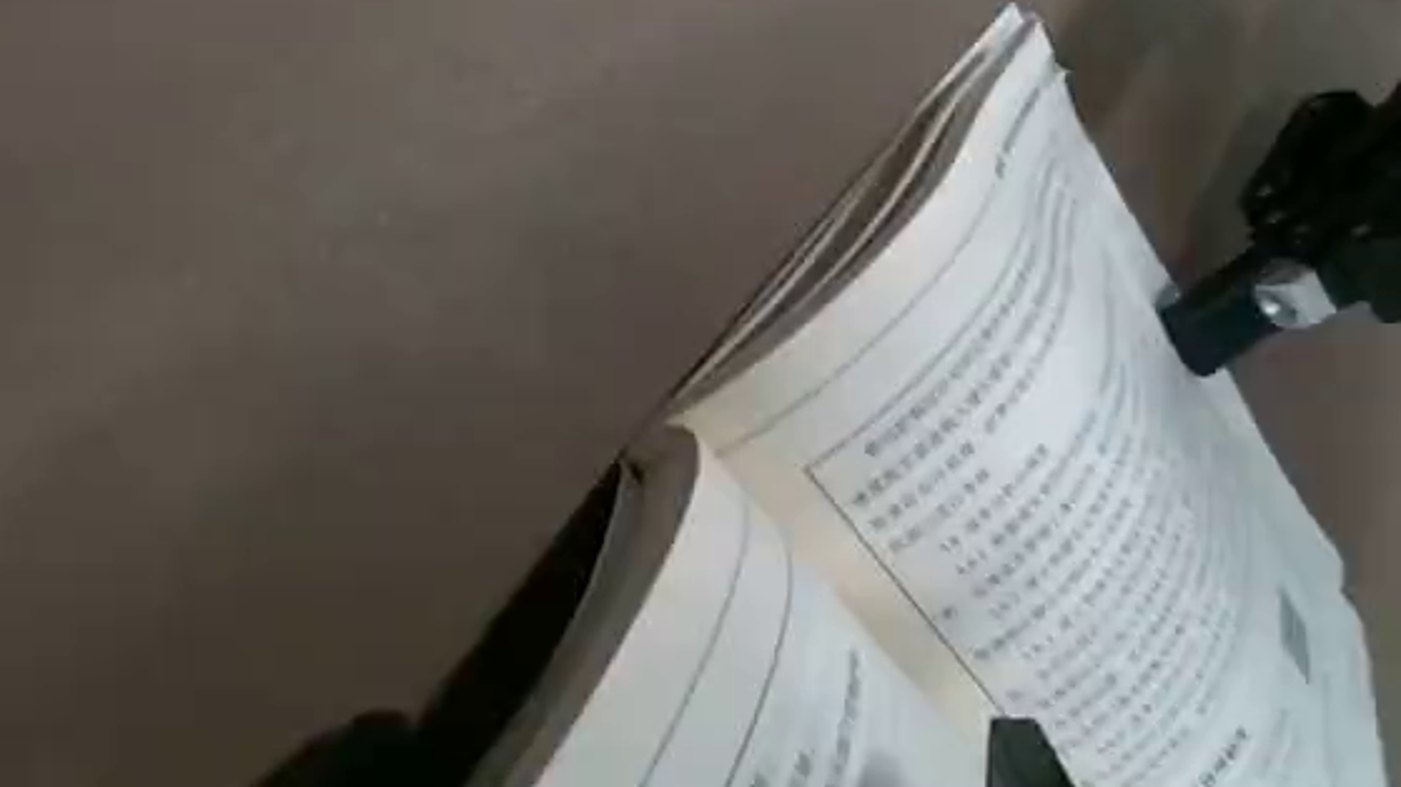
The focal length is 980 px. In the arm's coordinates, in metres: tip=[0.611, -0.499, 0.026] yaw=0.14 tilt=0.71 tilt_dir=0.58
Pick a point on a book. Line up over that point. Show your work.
Book: at (941, 497)
Where the gripper would land: (707, 732)
Error right in the image ≈ 0.053 m
Error up in the image ≈ 0.040 m
Image right, in the arm's axes = (cos(yaw), sin(yaw)) = (cos(0.14), sin(0.14)) = (0.990, 0.140)
Image up, in the arm's axes = (-sin(yaw), cos(yaw)) = (-0.140, 0.990)
Move = error right × image right + error up × image up = 0.053 × (0.990, 0.140) + 0.040 × (-0.140, 0.990) = (0.047, 0.047) m
Target = tip + move = (0.611, -0.499) + (0.047, 0.047) = (0.658, -0.452) m
Distance to move = √(0.047² + 0.047²) = 0.066 m
Lined up already (within 0.02 m)? 0.066 ≥ 0.02, so no
